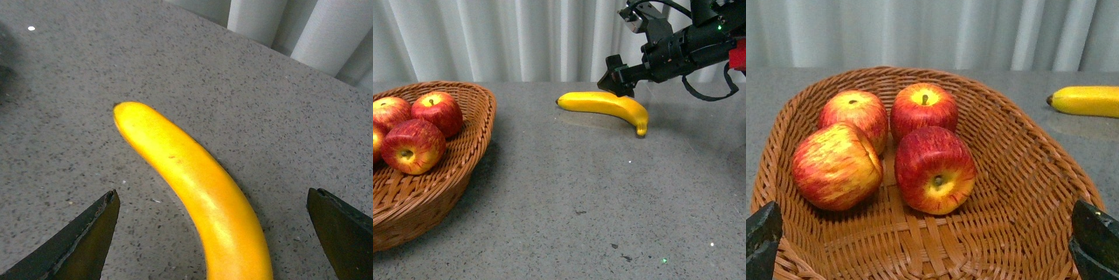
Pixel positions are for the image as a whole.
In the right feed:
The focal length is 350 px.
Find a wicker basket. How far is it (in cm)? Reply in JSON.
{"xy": [1020, 267], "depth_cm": 24.4}
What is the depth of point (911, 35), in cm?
63.1
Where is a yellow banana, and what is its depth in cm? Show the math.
Location: (1111, 103)
Edge pixels: (1107, 116), (1112, 86)
Size in pixels = sqrt((1112 - 1107)**2 + (116 - 86)**2) = 30 px
Real size ~ 4.3 cm
Distance from the camera = focal length * real size / size in pixels = 350 * 4.3 / 30 = 50.2 cm
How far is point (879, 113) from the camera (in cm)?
32.6
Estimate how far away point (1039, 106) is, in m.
0.503
